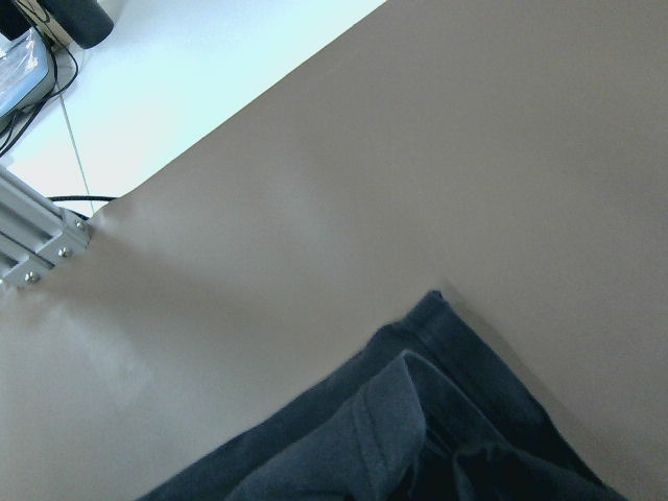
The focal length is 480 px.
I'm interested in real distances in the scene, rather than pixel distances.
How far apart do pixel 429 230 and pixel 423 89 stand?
0.404 feet

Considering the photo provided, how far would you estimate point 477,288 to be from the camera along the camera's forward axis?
0.259 metres

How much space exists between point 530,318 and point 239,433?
0.168 m

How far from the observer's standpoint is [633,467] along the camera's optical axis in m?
0.194

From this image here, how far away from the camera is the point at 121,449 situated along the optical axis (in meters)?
0.295

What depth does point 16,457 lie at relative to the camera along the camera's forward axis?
32.6cm

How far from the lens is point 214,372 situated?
29.7 cm

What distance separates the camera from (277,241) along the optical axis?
331 mm

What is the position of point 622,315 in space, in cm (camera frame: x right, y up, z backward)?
(13.4, -3.1, -22.4)

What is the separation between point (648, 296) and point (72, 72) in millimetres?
855

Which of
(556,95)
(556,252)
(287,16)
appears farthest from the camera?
(287,16)

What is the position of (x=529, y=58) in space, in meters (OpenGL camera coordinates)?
(0.132, 0.129, -0.327)

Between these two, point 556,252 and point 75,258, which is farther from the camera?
point 75,258

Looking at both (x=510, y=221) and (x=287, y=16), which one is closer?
(x=510, y=221)

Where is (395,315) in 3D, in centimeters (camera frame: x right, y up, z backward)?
(3.3, -3.7, -26.9)

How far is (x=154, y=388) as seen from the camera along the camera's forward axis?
1.012ft

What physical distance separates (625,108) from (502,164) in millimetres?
75

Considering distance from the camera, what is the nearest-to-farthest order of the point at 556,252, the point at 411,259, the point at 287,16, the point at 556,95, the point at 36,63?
1. the point at 556,252
2. the point at 411,259
3. the point at 556,95
4. the point at 287,16
5. the point at 36,63

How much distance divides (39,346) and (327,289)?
0.243 m

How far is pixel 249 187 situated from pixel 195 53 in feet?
1.276

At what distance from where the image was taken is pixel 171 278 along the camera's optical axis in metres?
0.352

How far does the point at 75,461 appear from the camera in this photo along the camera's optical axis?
0.999ft
